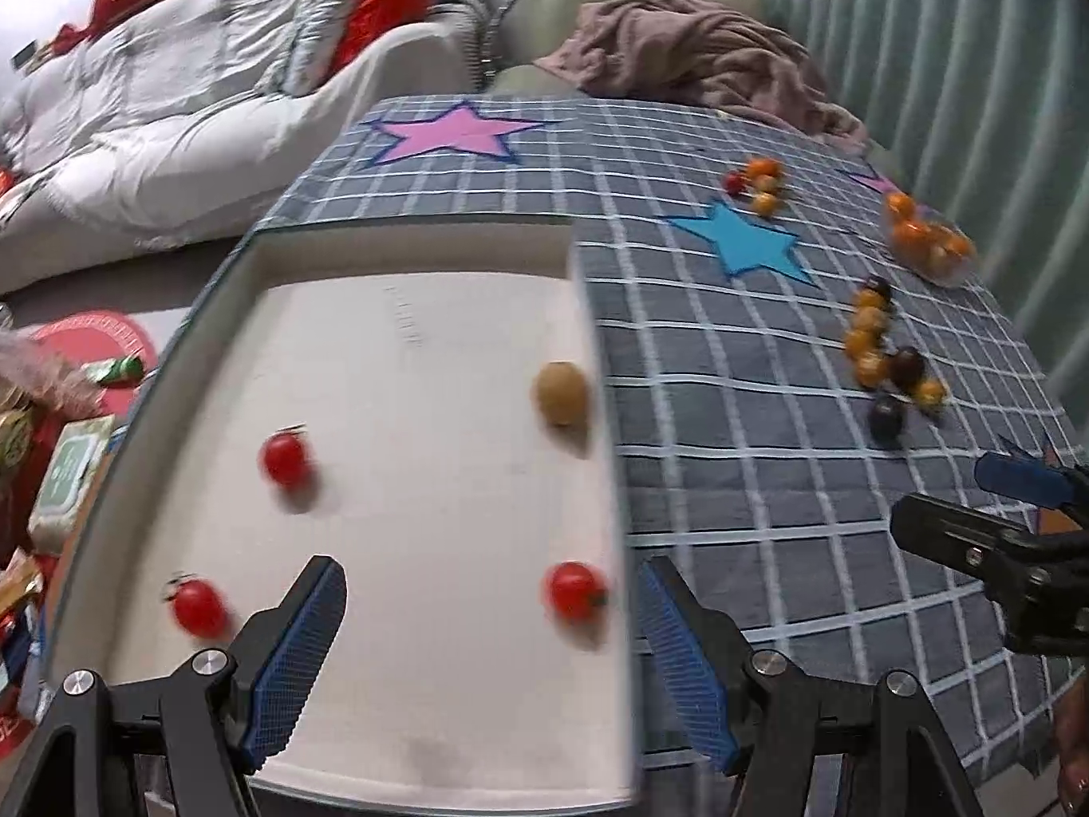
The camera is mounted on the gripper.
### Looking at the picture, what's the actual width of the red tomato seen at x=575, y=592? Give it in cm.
Around 1.8 cm, I'd say.

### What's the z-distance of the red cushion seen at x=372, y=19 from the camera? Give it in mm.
Depth: 800 mm.

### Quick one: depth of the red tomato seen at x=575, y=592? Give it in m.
Approximately 0.154 m.

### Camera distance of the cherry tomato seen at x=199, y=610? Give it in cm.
Roughly 14.5 cm from the viewpoint.

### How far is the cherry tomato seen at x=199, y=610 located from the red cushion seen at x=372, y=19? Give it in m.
Looks like 1.213 m.

